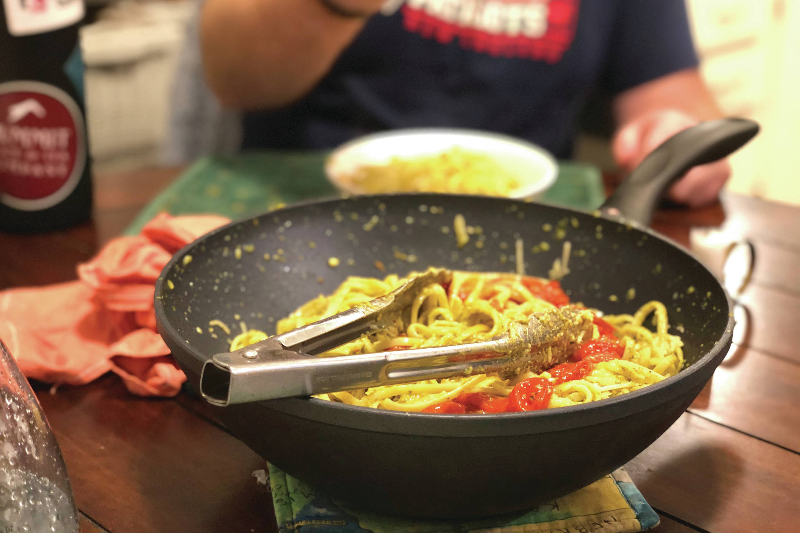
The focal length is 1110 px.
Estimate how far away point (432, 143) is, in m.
1.040
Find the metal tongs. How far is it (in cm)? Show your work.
Location: (382, 368)
Edges: (200, 377), (590, 329)
Apparent size = √((590 - 200)² + (377 - 329)²) = 393 px
Physical size ≈ 17.4 cm
Distance = focal length × physical size / apparent size = 1110 × 17.4 / 393 = 49.1 cm
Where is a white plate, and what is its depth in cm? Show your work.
Location: (440, 142)
Edges: (331, 153), (555, 161)
Apparent size = √((555 - 331)² + (161 - 153)²) = 224 px
Physical size ≈ 20.2 cm
Distance = focal length × physical size / apparent size = 1110 × 20.2 / 224 = 100.1 cm
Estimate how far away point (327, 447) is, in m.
0.469
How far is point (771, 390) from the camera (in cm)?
65.0
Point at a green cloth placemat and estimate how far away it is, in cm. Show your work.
Location: (304, 183)
Edges: (128, 227), (600, 183)
Apparent size = √((600 - 128)² + (227 - 183)²) = 474 px
Physical size ≈ 42.7 cm
Distance = focal length × physical size / apparent size = 1110 × 42.7 / 474 = 100.0 cm
